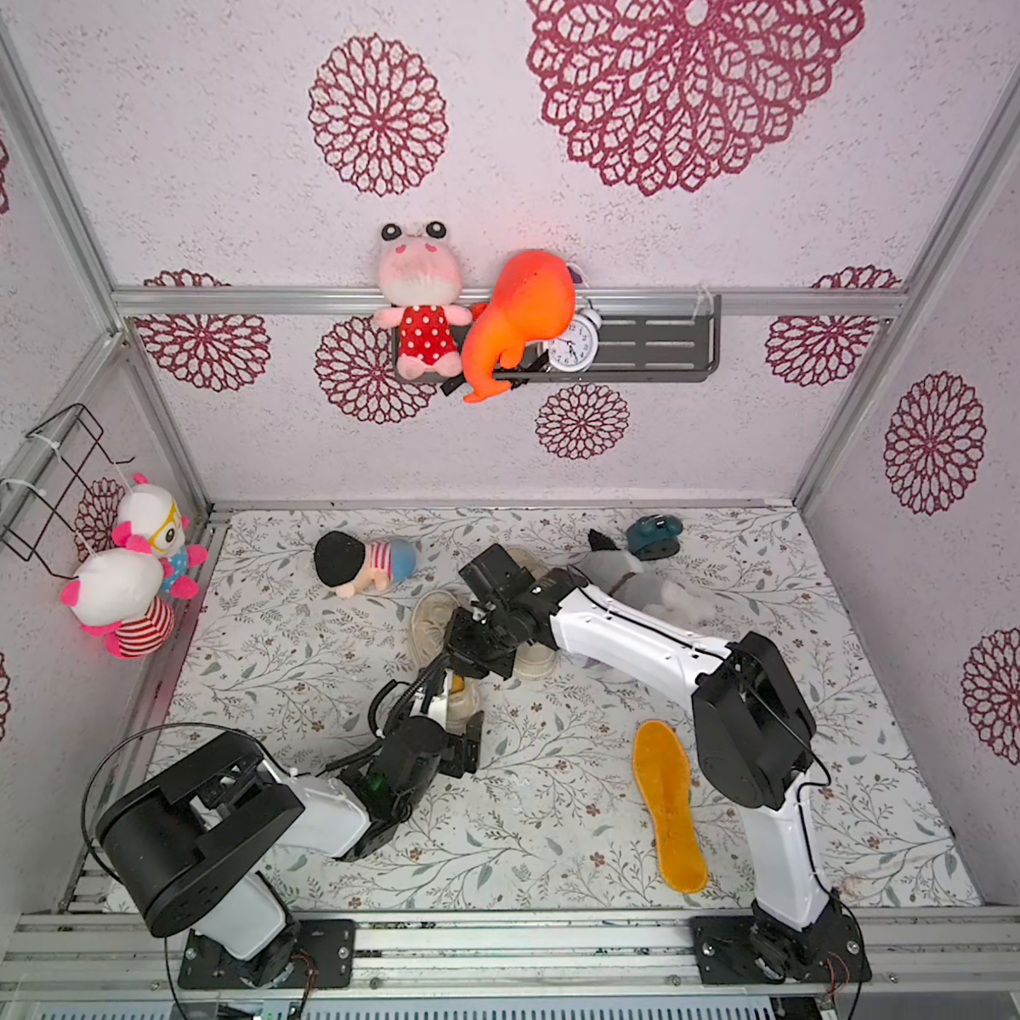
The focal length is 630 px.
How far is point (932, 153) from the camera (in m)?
0.817
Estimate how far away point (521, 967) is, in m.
0.752
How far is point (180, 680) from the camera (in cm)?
99.5
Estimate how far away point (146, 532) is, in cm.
94.7
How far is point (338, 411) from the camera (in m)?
1.121
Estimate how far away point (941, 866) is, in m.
0.823
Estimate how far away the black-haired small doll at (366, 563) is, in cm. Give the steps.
Edges: (314, 563), (417, 563)
Actual span ≈ 17.3 cm
Span in the image = 417 - 314 = 103 px
Depth = focal length × actual span / span in the image = 630 × 17.3 / 103 = 105.8 cm
